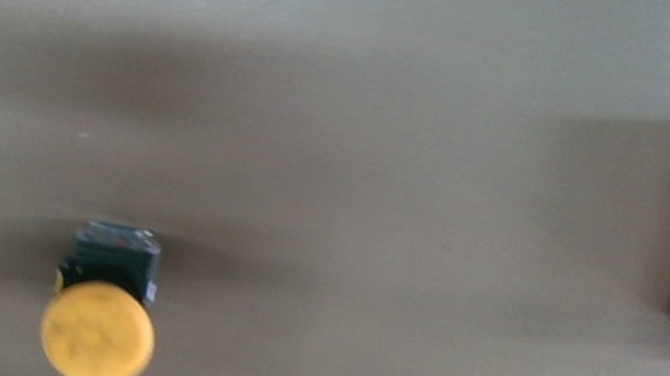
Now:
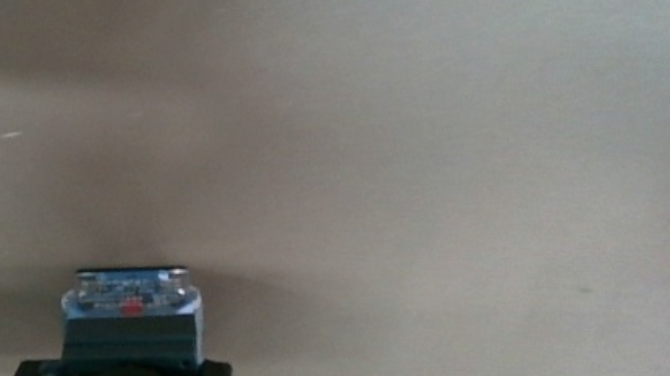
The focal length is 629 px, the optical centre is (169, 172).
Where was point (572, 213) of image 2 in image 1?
[433, 195]
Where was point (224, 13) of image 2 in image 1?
[212, 67]
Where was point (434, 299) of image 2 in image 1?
[348, 250]
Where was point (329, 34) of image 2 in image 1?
[274, 80]
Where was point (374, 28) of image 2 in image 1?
[301, 77]
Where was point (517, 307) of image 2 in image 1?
[403, 258]
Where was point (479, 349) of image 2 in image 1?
[380, 287]
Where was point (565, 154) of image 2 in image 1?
[425, 157]
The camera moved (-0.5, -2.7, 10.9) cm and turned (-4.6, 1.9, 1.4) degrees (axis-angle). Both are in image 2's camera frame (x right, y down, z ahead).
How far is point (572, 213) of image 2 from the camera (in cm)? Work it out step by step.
Same point in image 1: (433, 195)
Lens distortion: small
Without the rotation = (433, 195) rotated by (4.6, -1.9, -1.4) degrees = (409, 138)
Shift in x = 409 − 572 = -163 px
Pixels from centre = 409 − 169 = 240 px
Depth = (focal length × move right − pixels from centre × move ahead) ÷ shift = (629 × (-0.5) − 240 × 10.9) ÷ (-163) = (-314.5 − 2616) ÷ (-163) = -2930.5 ÷ (-163) = 18.0 cm
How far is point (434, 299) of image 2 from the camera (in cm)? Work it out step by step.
Same point in image 1: (348, 250)
Lens distortion: small
Without the rotation = (348, 250) rotated by (4.6, -1.9, -1.4) degrees = (326, 195)
Shift in x = 326 − 434 = -108 px
Pixels from centre = 326 − 169 = 157 px
Depth = (focal length × move right − pixels from centre × move ahead) ÷ shift = (629 × (-0.5) − 157 × 10.9) ÷ (-108) = (-314.5 − 1711.3) ÷ (-108) = -2025.8 ÷ (-108) = 18.8 cm
